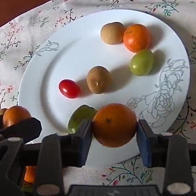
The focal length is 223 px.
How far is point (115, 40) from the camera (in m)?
0.27
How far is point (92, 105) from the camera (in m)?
0.24
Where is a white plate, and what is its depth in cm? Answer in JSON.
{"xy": [44, 80], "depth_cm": 27.4}
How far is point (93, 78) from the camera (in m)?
0.23
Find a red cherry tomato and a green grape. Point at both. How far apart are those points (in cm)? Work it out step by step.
Red cherry tomato: pixel (70, 89), depth ≈ 24.1 cm
Green grape: pixel (141, 63), depth ≈ 22.8 cm
Offset in the image plane ≈ 8.2 cm
Depth offset = 24.1 − 22.8 = 1.3 cm
Total distance = √(offset in the image plane² + depth offset²) = √(8.2² + 1.3²) = 8.3 cm
